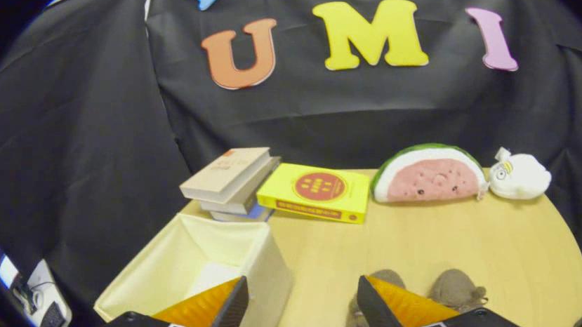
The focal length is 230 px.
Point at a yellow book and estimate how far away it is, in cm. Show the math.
Location: (316, 193)
Edges: (262, 184), (369, 199)
Size in pixels = sqrt((369 - 262)**2 + (199 - 184)**2) = 108 px
Actual size ~ 27.0 cm
Distance from the camera = focal length * actual size / size in pixels = 230 * 27.0 / 108 = 57.5 cm
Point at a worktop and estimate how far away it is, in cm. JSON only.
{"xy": [448, 238], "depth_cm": 39.7}
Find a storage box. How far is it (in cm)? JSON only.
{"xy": [189, 253], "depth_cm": 34.6}
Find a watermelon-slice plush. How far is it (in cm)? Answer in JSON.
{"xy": [428, 176], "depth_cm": 48.8}
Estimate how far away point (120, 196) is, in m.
0.738
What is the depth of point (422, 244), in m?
0.404
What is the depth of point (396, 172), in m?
0.521
